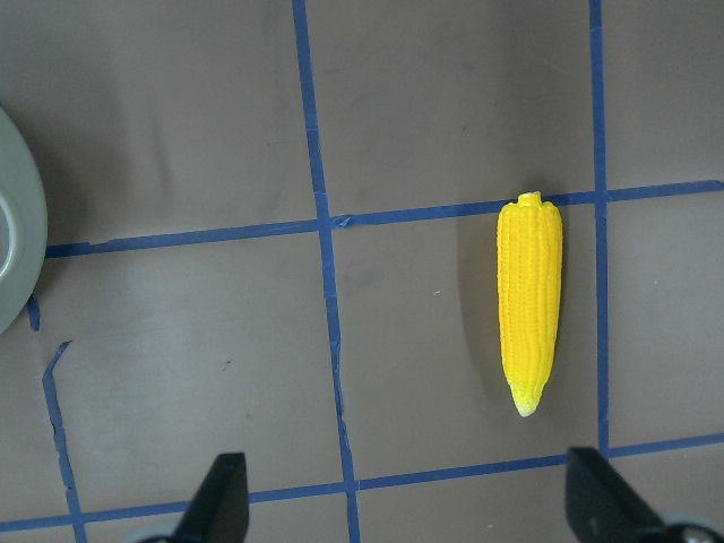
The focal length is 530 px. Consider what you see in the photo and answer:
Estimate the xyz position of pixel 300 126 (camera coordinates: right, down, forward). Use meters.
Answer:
(-0.051, -0.118, 0.421)

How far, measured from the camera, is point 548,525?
0.50 meters

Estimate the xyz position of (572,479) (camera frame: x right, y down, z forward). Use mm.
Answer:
(56, 55, 140)

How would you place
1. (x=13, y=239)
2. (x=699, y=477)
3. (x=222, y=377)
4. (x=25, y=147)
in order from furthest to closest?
(x=699, y=477), (x=222, y=377), (x=25, y=147), (x=13, y=239)

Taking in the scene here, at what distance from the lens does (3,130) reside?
1.242ft

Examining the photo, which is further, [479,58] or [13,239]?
[479,58]

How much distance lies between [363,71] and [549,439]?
0.36 metres

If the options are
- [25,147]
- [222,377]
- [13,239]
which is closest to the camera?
[13,239]

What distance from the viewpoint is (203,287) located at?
1.440 feet

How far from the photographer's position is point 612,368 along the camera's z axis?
478 mm

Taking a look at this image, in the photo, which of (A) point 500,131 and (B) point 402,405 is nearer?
(A) point 500,131

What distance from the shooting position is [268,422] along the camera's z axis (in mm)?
464

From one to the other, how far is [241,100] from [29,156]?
16.1 centimetres

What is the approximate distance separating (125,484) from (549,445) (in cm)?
38.5

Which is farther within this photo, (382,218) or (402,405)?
(402,405)

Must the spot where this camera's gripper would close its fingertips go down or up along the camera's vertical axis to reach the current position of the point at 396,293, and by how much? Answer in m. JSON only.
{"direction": "up", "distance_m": 0.040}

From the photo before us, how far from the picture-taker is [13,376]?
17.35 inches

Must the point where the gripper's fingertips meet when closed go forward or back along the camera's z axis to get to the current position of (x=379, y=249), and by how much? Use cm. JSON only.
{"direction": "forward", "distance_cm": 28.3}

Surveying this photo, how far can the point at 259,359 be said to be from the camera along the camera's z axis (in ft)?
1.49

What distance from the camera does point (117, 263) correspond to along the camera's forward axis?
1.412 ft

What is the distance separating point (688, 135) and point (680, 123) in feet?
0.04

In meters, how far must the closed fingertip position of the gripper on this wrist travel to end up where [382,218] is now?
0.30

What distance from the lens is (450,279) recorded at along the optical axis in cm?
45.3

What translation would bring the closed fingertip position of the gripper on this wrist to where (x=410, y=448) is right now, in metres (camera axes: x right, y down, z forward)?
(0.030, 0.102, 0.317)

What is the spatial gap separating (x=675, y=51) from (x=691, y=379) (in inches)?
11.44

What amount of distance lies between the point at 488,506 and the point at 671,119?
38.1 centimetres

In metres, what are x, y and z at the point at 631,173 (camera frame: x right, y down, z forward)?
(0.229, -0.085, 0.447)
